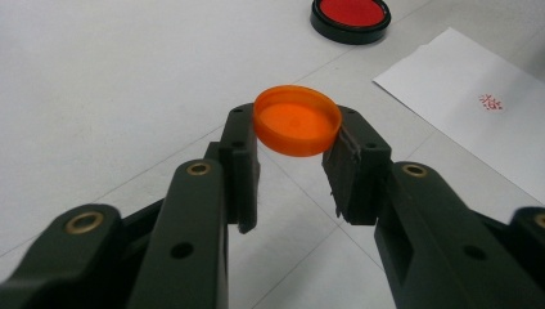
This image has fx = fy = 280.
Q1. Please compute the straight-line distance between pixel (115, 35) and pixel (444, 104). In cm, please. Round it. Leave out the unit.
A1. 26

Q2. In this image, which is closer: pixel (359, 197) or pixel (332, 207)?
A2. pixel (359, 197)

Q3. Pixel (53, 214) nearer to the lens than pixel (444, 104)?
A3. Yes.

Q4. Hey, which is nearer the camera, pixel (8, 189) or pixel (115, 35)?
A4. pixel (8, 189)

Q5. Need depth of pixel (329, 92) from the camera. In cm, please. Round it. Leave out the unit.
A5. 20

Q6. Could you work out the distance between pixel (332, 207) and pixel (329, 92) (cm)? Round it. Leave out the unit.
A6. 9

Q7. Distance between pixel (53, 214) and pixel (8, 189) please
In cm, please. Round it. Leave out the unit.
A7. 3

